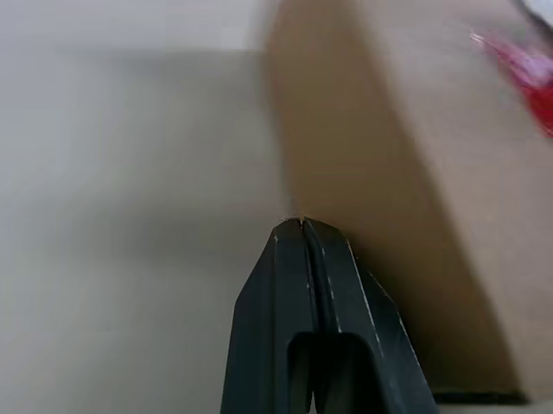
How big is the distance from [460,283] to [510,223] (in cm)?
1.9

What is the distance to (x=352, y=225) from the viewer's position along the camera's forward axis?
8.2 centimetres

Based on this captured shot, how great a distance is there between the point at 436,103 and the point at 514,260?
0.04 m

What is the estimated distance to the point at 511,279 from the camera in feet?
0.20

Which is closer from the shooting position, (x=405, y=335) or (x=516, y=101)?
(x=405, y=335)

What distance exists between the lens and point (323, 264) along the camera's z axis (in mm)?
65

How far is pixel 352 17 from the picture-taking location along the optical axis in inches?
3.31

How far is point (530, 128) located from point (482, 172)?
38mm

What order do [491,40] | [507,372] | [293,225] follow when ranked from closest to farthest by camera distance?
[507,372], [293,225], [491,40]

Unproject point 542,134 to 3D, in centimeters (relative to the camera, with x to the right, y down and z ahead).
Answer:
(7.5, -2.1, 9.4)

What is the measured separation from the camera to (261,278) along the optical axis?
0.07m

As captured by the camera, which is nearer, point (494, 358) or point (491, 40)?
point (494, 358)

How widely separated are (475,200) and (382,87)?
0.03m

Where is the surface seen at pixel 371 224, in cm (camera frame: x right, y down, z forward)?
(2.1, 0.4, 7.7)

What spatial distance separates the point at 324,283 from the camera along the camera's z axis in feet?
0.21

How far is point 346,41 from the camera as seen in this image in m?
0.09

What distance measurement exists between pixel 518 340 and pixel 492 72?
0.08 metres

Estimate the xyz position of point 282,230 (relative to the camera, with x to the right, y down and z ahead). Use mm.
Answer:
(1, 5, 76)

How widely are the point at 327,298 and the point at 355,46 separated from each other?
0.201 ft

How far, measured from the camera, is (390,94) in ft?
0.24

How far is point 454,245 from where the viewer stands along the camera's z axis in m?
0.06

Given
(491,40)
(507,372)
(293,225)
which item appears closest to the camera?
(507,372)
